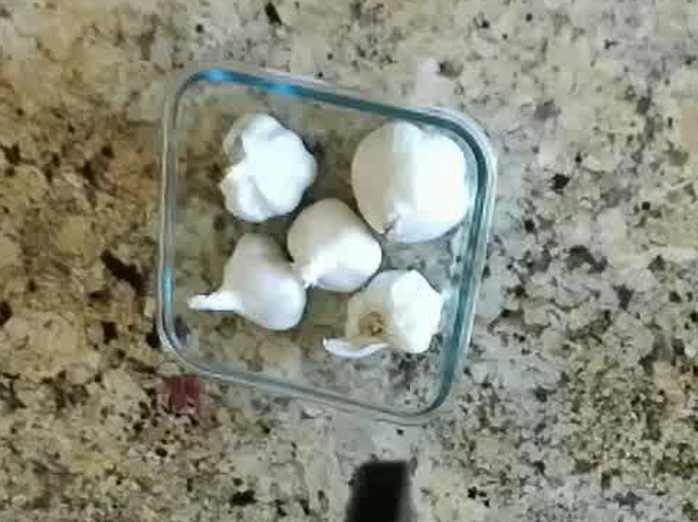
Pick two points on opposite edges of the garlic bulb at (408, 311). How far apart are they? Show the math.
True size ≈ 5.4 cm
Edge pixels: (345, 316), (443, 309)
Size in the image = √((443 - 345)² + (316 - 309)²) = 98 px
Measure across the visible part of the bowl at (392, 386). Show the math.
True size ≈ 18.5 cm
Edge pixels: (161, 208), (480, 279)
Size in the image = √((480 - 161)² + (279 - 208)²) = 327 px
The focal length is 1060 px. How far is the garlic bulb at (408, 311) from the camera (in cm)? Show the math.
Depth = focal length × true size / size in the image = 1060 × 5.4 / 98 = 58.4 cm
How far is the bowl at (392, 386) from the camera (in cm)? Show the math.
Depth = focal length × true size / size in the image = 1060 × 18.5 / 327 = 60.0 cm
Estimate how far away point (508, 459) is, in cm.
62.5
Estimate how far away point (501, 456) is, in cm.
62.6
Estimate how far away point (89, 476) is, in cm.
68.7
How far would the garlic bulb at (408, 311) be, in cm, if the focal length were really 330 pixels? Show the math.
Depth = focal length × true size / size in the image = 330 × 5.4 / 98 = 18.2 cm
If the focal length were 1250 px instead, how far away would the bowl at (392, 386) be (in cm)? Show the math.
Depth = focal length × true size / size in the image = 1250 × 18.5 / 327 = 70.7 cm
